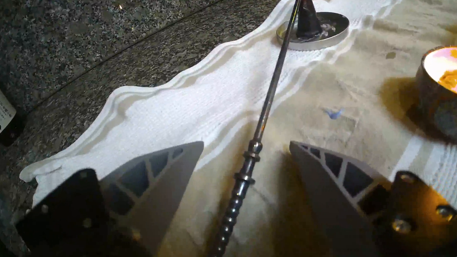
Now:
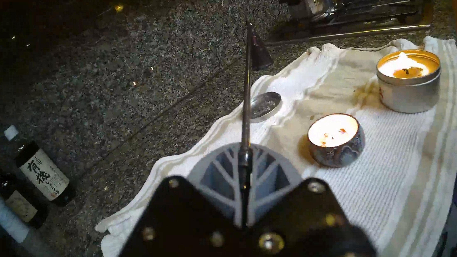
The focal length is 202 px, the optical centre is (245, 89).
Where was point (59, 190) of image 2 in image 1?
[2, 124]
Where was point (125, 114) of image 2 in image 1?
[94, 32]
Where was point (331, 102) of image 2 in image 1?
[413, 38]
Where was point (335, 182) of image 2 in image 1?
out of view
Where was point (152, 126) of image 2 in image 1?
[129, 52]
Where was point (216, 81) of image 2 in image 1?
[221, 6]
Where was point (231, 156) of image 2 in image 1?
on the gripper
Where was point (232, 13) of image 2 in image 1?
out of view
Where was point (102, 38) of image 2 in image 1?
out of view
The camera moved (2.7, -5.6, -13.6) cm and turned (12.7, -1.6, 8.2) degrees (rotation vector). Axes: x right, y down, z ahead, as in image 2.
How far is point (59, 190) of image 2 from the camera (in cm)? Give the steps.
Same point in image 1: (2, 124)
Lens distortion: too large to triangulate
Estimated depth ≈ 34.8 cm
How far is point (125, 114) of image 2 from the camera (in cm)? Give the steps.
Same point in image 1: (94, 32)
Lens distortion: too large to triangulate
Estimated depth ≈ 51.9 cm
